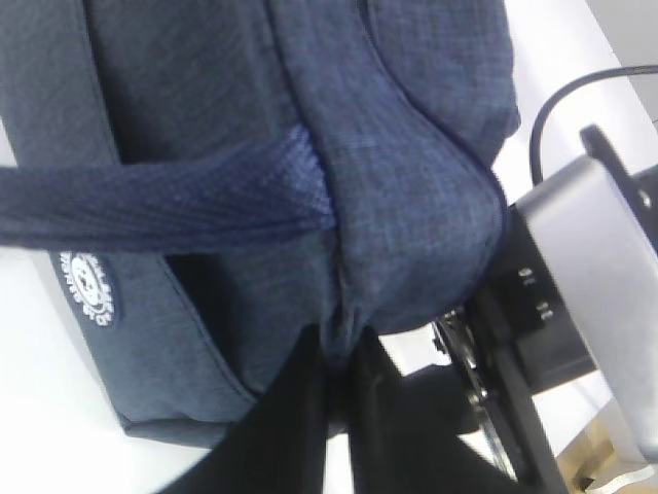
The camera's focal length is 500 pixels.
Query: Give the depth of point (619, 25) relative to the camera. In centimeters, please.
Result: Approx. 60.0 cm.
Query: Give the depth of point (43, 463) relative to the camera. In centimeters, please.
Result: Approx. 25.0 cm.
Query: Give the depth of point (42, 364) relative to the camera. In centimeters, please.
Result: Approx. 26.1 cm.
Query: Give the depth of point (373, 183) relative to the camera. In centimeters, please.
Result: Approx. 9.5 cm.
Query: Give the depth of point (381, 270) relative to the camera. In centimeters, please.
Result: Approx. 9.5 cm.
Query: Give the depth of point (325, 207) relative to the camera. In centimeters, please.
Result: Approx. 9.3 cm.
